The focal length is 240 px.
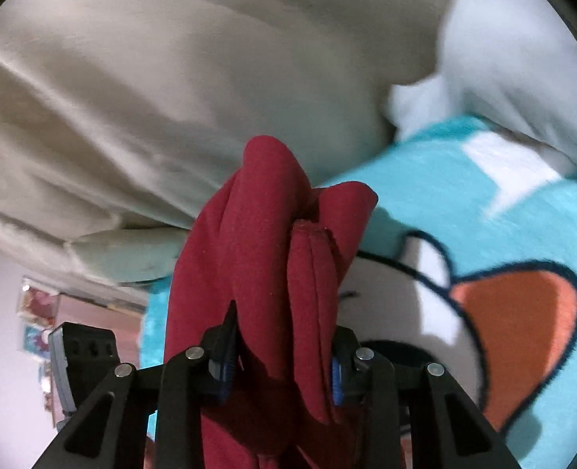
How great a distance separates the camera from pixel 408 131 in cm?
22.7

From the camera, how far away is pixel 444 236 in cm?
15.8

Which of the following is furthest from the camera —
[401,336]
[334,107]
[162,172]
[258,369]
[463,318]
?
[162,172]

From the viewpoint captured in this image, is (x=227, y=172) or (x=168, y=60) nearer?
(x=168, y=60)

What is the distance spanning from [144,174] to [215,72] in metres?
0.202

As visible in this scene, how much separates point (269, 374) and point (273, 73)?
225mm

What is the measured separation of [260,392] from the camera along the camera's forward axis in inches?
3.69

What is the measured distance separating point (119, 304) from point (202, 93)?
159.9 centimetres

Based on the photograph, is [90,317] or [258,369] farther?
[90,317]

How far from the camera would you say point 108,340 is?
0.588 feet

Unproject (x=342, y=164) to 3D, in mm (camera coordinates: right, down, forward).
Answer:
(68, -89, 293)

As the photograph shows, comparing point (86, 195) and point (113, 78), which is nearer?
point (113, 78)

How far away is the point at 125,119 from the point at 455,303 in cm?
36.3

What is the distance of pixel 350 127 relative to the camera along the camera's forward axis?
0.247 metres

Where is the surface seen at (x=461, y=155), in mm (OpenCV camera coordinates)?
(146, -67, 158)

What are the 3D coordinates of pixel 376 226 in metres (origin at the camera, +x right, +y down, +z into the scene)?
(0.079, -0.007, 0.208)

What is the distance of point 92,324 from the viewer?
130.5 cm

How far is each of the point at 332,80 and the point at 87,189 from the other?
386mm

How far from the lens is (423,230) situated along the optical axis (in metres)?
0.173

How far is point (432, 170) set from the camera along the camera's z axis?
17.9 centimetres

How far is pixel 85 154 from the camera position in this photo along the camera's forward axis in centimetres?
25.4

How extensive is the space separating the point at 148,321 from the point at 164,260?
269 mm

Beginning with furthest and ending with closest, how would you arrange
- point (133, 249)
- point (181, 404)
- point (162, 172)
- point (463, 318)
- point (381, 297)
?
1. point (133, 249)
2. point (162, 172)
3. point (381, 297)
4. point (463, 318)
5. point (181, 404)
